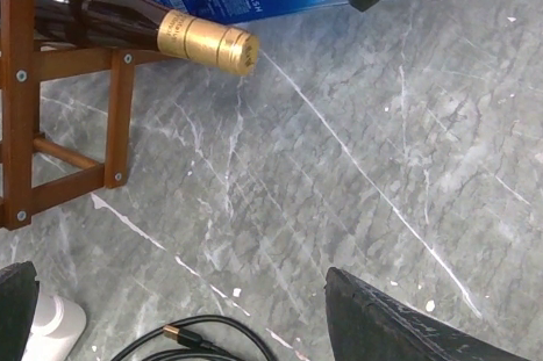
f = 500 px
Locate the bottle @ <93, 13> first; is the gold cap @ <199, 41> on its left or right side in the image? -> Right
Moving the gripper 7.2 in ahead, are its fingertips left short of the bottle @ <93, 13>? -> Yep
